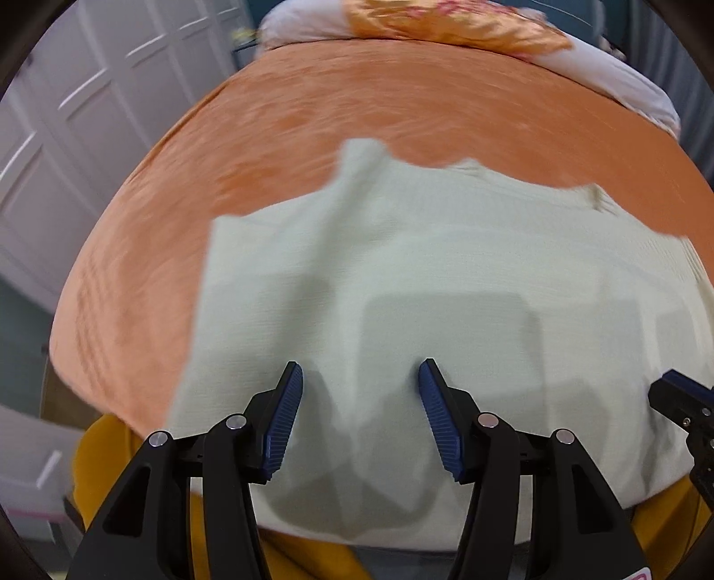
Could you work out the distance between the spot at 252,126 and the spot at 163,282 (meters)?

0.269 m

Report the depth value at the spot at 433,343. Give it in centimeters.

14.3 cm

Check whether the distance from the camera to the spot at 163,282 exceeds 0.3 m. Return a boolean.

False

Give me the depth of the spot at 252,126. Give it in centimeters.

32.7 cm

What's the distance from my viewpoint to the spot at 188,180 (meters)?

0.280 m

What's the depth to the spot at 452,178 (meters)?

0.199 m

